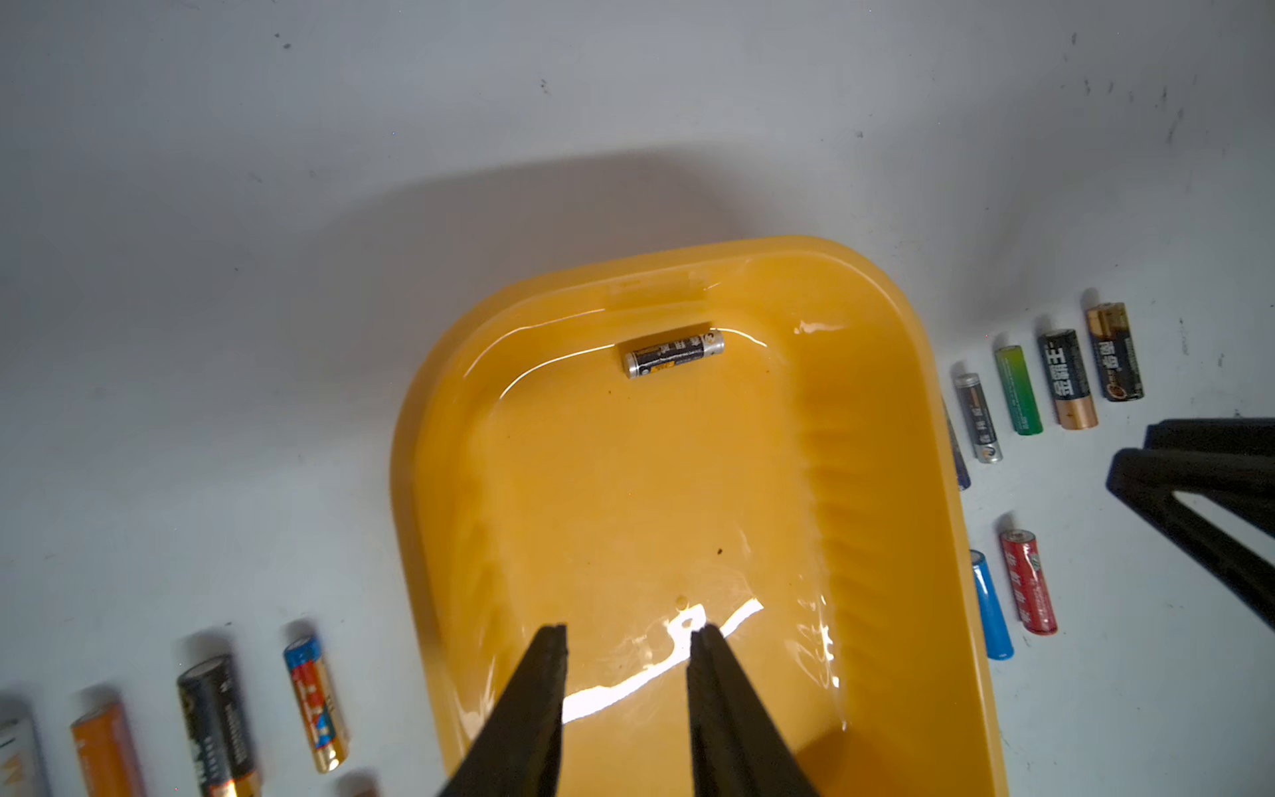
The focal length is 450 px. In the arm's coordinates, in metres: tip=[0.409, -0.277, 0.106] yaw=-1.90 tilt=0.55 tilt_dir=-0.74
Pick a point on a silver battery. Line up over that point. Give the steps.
Silver battery: pixel (653, 358)
Where the gripper would land: (580, 533)
Error right in the picture ≈ 0.027 m
Error up in the picture ≈ 0.065 m
Picture right, in the arm's axes = (cos(yaw), sin(yaw)) = (cos(-1.90), sin(-1.90)) = (-0.323, -0.946)
Picture up, in the arm's axes = (-sin(yaw), cos(yaw)) = (0.946, -0.323)
Move = error right · picture right + error up · picture up = 0.027 · (-0.323, -0.946) + 0.065 · (0.946, -0.323) = (0.053, -0.047) m
Target = tip + move = (0.409, -0.277) + (0.053, -0.047) = (0.462, -0.324) m
Distance to move = √(0.053² + (-0.047)²) = 0.071 m
Lined up before the move (within 0.02 m)? 0.071 ≥ 0.02, so no
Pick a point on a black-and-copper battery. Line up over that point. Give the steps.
Black-and-copper battery: pixel (1109, 319)
Where the gripper would land: (580, 533)
Error right in the picture ≈ 0.278 m
Error up in the picture ≈ 0.089 m
Picture right, in the arm's axes = (cos(yaw), sin(yaw)) = (cos(-1.90), sin(-1.90)) = (-0.323, -0.946)
Picture up, in the arm's axes = (-sin(yaw), cos(yaw)) = (0.946, -0.323)
Move = error right · picture right + error up · picture up = 0.278 · (-0.323, -0.946) + 0.089 · (0.946, -0.323) = (-0.006, -0.292) m
Target = tip + move = (0.409, -0.277) + (-0.006, -0.292) = (0.403, -0.569) m
Distance to move = √((-0.006)² + (-0.292)²) = 0.292 m
Lined up before the move (within 0.02 m)? 0.292 ≥ 0.02, so no
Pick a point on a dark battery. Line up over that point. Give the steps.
Dark battery: pixel (1060, 344)
Where the gripper would land: (580, 533)
Error right in the picture ≈ 0.245 m
Error up in the picture ≈ 0.076 m
Picture right, in the arm's axes = (cos(yaw), sin(yaw)) = (cos(-1.90), sin(-1.90)) = (-0.323, -0.946)
Picture up, in the arm's axes = (-sin(yaw), cos(yaw)) = (0.946, -0.323)
Move = error right · picture right + error up · picture up = 0.245 · (-0.323, -0.946) + 0.076 · (0.946, -0.323) = (-0.007, -0.256) m
Target = tip + move = (0.409, -0.277) + (-0.007, -0.256) = (0.402, -0.533) m
Distance to move = √((-0.007)² + (-0.256)²) = 0.256 m
Lined up before the move (within 0.02 m)? 0.256 ≥ 0.02, so no
